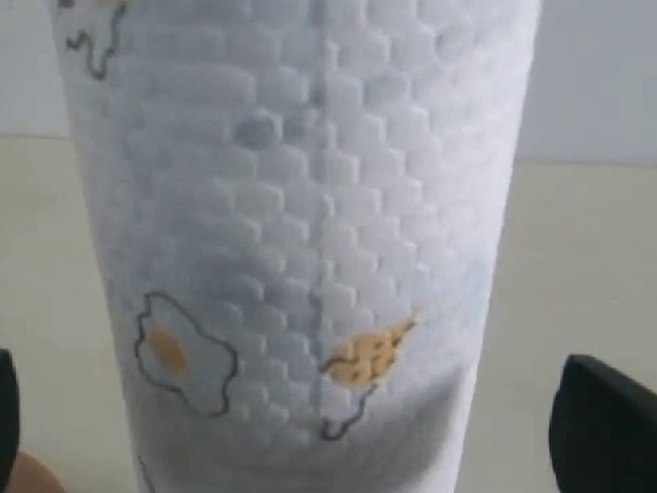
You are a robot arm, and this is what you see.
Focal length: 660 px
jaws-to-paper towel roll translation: Right: 0 inches, up: 2 inches, back: 1 inch
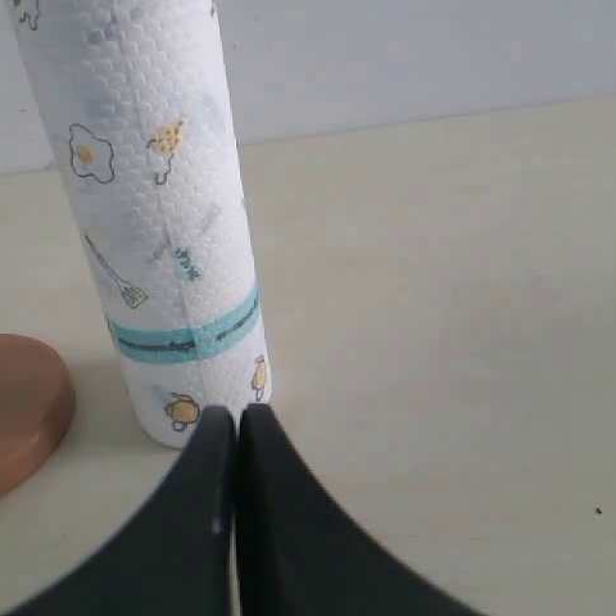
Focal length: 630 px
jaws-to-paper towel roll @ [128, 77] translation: Left: 2 inches, up: 2 inches, forward: 6 inches
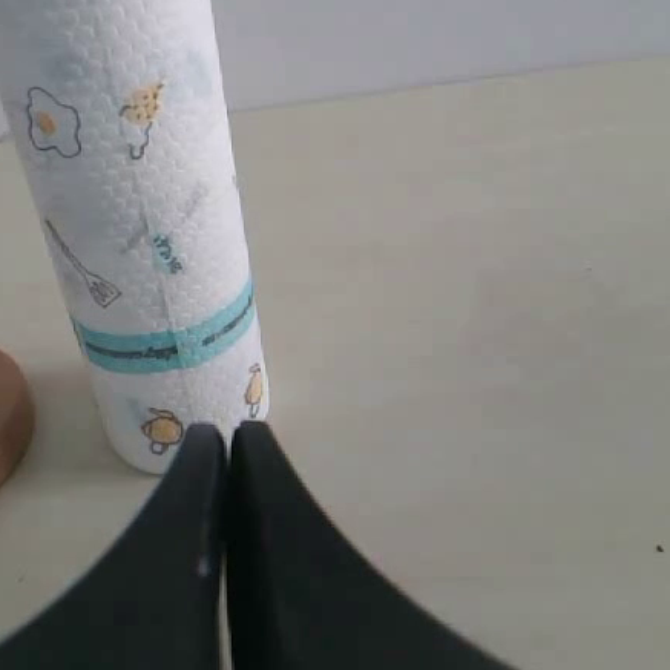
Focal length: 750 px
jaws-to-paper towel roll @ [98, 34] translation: Left: 2 inches, up: 2 inches, forward: 6 inches
